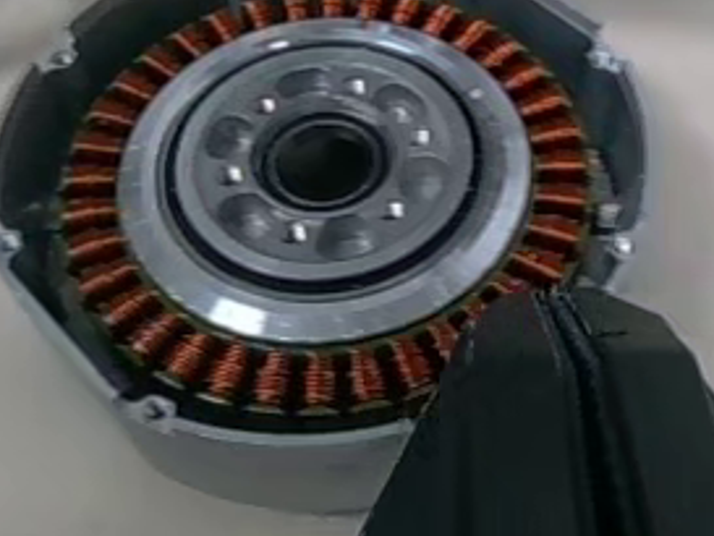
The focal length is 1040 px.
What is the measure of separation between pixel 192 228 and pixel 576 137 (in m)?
0.058

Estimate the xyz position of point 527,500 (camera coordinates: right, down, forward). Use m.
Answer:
(0.011, 0.015, 0.066)

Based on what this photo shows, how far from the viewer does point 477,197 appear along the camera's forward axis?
0.146 metres

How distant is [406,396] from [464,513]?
0.068m

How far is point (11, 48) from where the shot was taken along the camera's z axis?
200 millimetres

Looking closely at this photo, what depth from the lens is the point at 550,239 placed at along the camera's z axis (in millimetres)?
144

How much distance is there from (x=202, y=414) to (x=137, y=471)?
0.083 ft

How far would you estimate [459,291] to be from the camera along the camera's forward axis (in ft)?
0.456

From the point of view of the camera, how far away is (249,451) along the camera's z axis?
0.127m

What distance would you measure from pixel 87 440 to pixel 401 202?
58 millimetres

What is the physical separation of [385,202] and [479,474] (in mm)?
81

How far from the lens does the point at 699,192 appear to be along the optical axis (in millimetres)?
173

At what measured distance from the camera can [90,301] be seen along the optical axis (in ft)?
0.468

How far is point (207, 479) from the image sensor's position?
0.144 m

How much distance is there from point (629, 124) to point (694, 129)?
0.123 ft

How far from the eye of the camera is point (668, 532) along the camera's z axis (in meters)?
0.063

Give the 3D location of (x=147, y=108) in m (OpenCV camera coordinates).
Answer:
(-0.031, -0.024, 0.159)

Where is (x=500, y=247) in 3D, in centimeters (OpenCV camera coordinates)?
(2.0, -0.3, 14.2)
